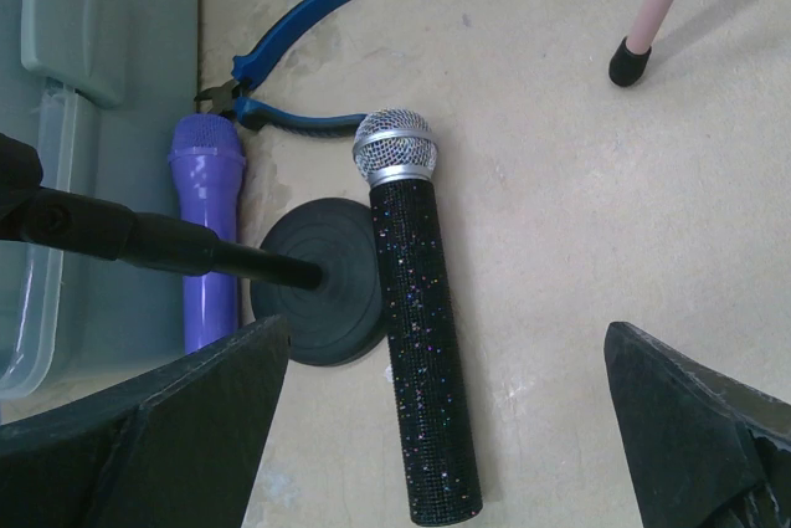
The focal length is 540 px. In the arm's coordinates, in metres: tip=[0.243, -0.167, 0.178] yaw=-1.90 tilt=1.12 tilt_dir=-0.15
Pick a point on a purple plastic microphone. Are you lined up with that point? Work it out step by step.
Purple plastic microphone: at (207, 163)
Spot straight below the gripper: (557, 354)
Error right in the picture: about -0.222 m
Error up in the picture: about 0.124 m
Picture right, in the arm's axes = (cos(yaw), sin(yaw)) = (cos(-1.90), sin(-1.90)) = (-0.323, -0.946)
Picture up, in the arm's axes = (-sin(yaw), cos(yaw)) = (0.946, -0.323)
Move = error right * picture right + error up * picture up = -0.222 * (-0.323, -0.946) + 0.124 * (0.946, -0.323) = (0.189, 0.170) m
Target = tip + move = (0.243, -0.167) + (0.189, 0.170) = (0.432, 0.003) m
Length of the move = sqrt(0.189^2 + 0.170^2) = 0.254 m
Lined up (within 0.02 m)? 0.254 >= 0.02, so no
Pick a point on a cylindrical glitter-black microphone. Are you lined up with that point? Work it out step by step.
Cylindrical glitter-black microphone: at (394, 148)
Spot straight below the gripper: (557, 354)
Error right in the picture: about -0.081 m
Error up in the picture: about 0.113 m
Picture right, in the arm's axes = (cos(yaw), sin(yaw)) = (cos(-1.90), sin(-1.90)) = (-0.323, -0.946)
Picture up, in the arm's axes = (-sin(yaw), cos(yaw)) = (0.946, -0.323)
Move = error right * picture right + error up * picture up = -0.081 * (-0.323, -0.946) + 0.113 * (0.946, -0.323) = (0.133, 0.040) m
Target = tip + move = (0.243, -0.167) + (0.133, 0.040) = (0.376, -0.127) m
Length of the move = sqrt(0.133^2 + 0.040^2) = 0.139 m
Lined up (within 0.02 m)? 0.139 >= 0.02, so no
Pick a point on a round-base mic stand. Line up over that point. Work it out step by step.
Round-base mic stand: at (309, 268)
Spot straight below the gripper: (557, 354)
Error right in the picture: about -0.145 m
Error up in the picture: about 0.051 m
Picture right, in the arm's axes = (cos(yaw), sin(yaw)) = (cos(-1.90), sin(-1.90)) = (-0.323, -0.946)
Picture up, in the arm's axes = (-sin(yaw), cos(yaw)) = (0.946, -0.323)
Move = error right * picture right + error up * picture up = -0.145 * (-0.323, -0.946) + 0.051 * (0.946, -0.323) = (0.095, 0.121) m
Target = tip + move = (0.243, -0.167) + (0.095, 0.121) = (0.338, -0.046) m
Length of the move = sqrt(0.095^2 + 0.121^2) = 0.154 m
Lined up before moving (within 0.02 m)? 0.154 >= 0.02, so no
